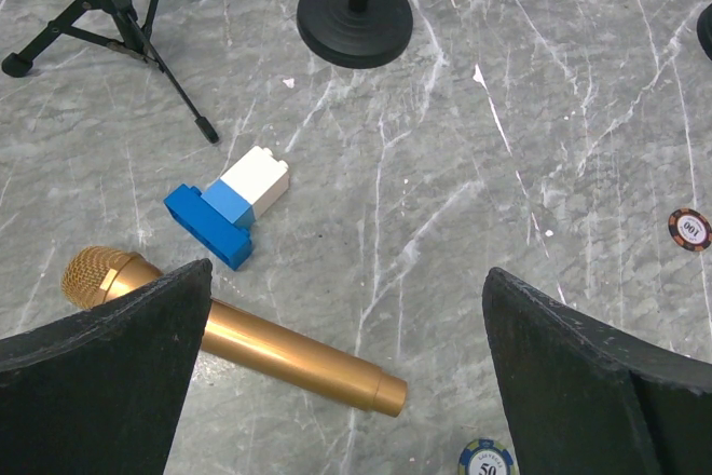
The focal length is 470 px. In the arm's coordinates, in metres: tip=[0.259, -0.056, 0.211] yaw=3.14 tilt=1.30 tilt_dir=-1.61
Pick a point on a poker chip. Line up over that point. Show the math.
Poker chip: pixel (688, 226)
Spot straight below the gripper: (322, 348)
Error right in the image ≈ 0.318 m
Error up in the image ≈ 0.117 m
Image right, in the arm's axes = (cos(yaw), sin(yaw)) = (cos(3.14), sin(3.14)) = (-1.000, 0.002)
Image up, in the arm's axes = (-sin(yaw), cos(yaw)) = (-0.002, -1.000)
Move = error right · image right + error up · image up = 0.318 · (-1.000, 0.002) + 0.117 · (-0.002, -1.000) = (-0.318, -0.116) m
Goal = tip + move = (0.259, -0.056) + (-0.318, -0.116) = (-0.059, -0.172) m
Distance to move = √((-0.318)² + (-0.116)²) = 0.338 m
Lined up to begin with (within 0.02 m)? 0.338 ≥ 0.02, so no
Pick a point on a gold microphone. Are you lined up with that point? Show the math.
Gold microphone: pixel (108, 272)
Spot straight below the gripper: (322, 348)
Error right in the image ≈ -0.136 m
Error up in the image ≈ 0.039 m
Image right, in the arm's axes = (cos(yaw), sin(yaw)) = (cos(3.14), sin(3.14)) = (-1.000, 0.002)
Image up, in the arm's axes = (-sin(yaw), cos(yaw)) = (-0.002, -1.000)
Move = error right · image right + error up · image up = -0.136 · (-1.000, 0.002) + 0.039 · (-0.002, -1.000) = (0.136, -0.039) m
Goal = tip + move = (0.259, -0.056) + (0.136, -0.039) = (0.395, -0.095) m
Distance to move = √(0.136² + (-0.039)²) = 0.141 m
Lined up (within 0.02 m)? 0.141 ≥ 0.02, so no
